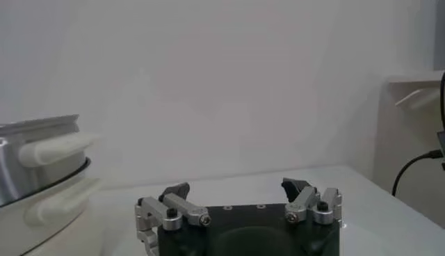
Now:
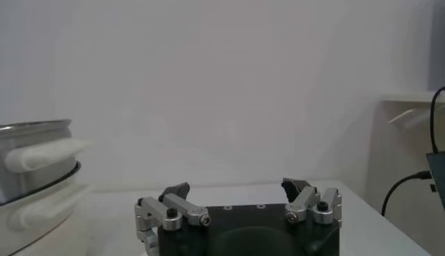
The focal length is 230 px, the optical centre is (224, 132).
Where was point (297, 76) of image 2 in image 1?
[301, 62]
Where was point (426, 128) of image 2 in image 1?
[434, 108]
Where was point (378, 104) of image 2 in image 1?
[384, 87]
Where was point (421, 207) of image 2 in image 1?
[430, 188]
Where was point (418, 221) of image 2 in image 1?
[427, 202]
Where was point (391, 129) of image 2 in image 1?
[397, 112]
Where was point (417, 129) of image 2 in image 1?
[424, 110]
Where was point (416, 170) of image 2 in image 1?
[426, 150]
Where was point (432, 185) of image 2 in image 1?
[443, 164]
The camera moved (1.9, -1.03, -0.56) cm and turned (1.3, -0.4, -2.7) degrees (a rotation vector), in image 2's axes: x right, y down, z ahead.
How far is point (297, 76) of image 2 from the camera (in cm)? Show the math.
Same point in image 1: (301, 62)
Lens distortion: small
With the camera's turn undone = (301, 62) rotated by (-1.3, 0.4, 2.7) degrees = (305, 71)
Shift in x = 305 − 297 = 8 px, too small to triangulate
Depth ≈ 56.8 cm
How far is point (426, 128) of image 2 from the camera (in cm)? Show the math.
Same point in image 1: (434, 108)
Lens distortion: small
With the camera's turn undone = (434, 108) rotated by (-1.3, 0.4, 2.7) degrees = (437, 123)
Shift in x = 437 − 426 = 11 px
Pixels from centre = 437 − 224 = 213 px
Depth = (focal length × move right − pixels from centre × move ahead) / shift = (230 × 1.9 − 213 × (-0.56)) / 11 = (437 − (-119.28)) / 11 = 556.28 / 11 = 50.6 cm
